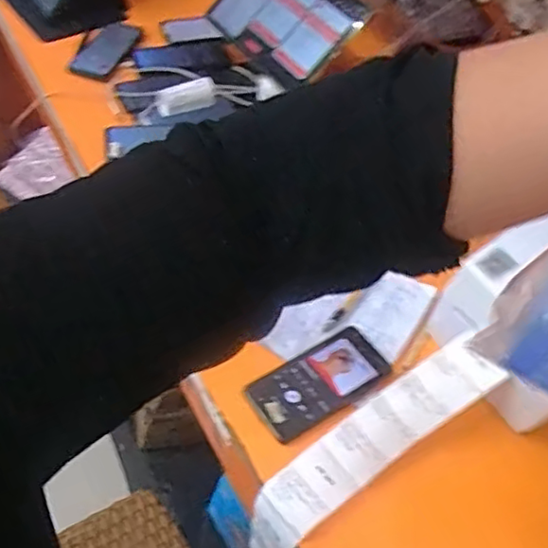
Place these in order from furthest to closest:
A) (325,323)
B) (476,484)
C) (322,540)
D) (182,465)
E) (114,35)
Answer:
(182,465) > (114,35) > (325,323) > (476,484) > (322,540)

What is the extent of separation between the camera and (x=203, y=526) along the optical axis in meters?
1.31

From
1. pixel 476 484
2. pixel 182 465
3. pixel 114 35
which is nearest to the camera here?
pixel 476 484

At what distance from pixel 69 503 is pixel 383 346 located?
45.4 centimetres

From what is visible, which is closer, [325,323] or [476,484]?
[476,484]

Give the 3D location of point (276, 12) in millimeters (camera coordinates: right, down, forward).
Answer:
(1, -422, 1034)

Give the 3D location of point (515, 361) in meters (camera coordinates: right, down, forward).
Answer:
(0.074, 0.027, 0.207)

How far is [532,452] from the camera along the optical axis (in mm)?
735

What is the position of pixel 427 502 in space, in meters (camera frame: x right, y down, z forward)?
(0.154, 0.233, 0.668)

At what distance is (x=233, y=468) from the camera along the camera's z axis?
102.5 centimetres

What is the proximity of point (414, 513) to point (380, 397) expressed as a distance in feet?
0.40

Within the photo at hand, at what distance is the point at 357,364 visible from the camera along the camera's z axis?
759 millimetres

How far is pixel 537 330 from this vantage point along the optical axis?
0.20m

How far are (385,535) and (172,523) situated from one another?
391mm

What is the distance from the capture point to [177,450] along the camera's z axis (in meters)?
1.34

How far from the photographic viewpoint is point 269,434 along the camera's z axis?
2.259 ft

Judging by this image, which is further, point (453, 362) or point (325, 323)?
point (325, 323)

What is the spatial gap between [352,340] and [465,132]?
1.809 feet

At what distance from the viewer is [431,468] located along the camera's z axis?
2.264ft

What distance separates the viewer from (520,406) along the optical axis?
74.2cm

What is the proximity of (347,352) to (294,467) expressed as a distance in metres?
0.16

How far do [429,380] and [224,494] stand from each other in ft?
2.27

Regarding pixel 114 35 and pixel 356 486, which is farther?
pixel 114 35
